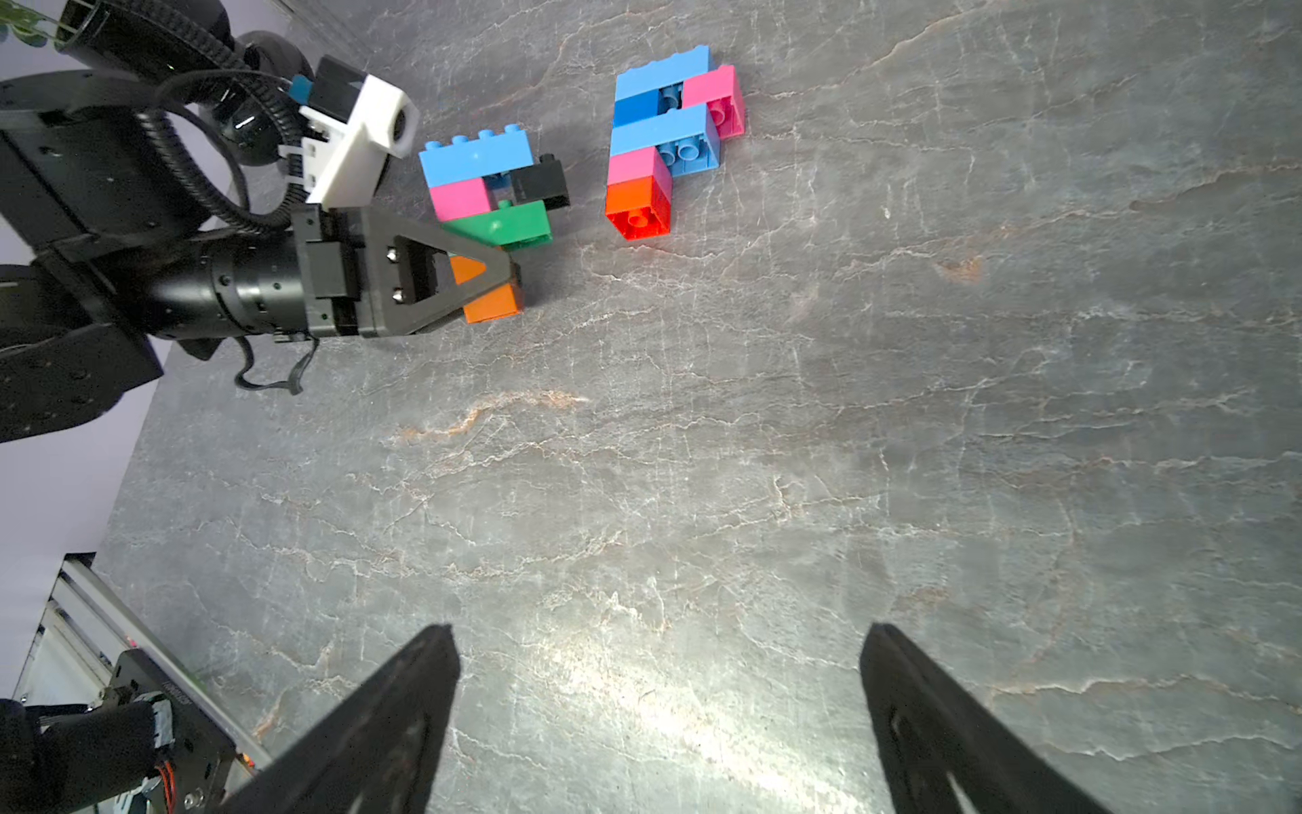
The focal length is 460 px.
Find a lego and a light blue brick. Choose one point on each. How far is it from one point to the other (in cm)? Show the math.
Lego: pixel (639, 213), depth ≈ 27.7 cm
Light blue brick: pixel (658, 74), depth ≈ 28.2 cm
Offset in the image plane ≈ 8.2 cm
Depth offset = 28.2 − 27.7 = 0.5 cm
Total distance = √(offset in the image plane² + depth offset²) = √(8.2² + 0.5²) = 8.2 cm
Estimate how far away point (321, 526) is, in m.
0.372
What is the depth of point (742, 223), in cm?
27.5
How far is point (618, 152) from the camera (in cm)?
28.2
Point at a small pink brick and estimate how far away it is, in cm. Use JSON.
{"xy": [712, 89], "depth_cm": 26.4}
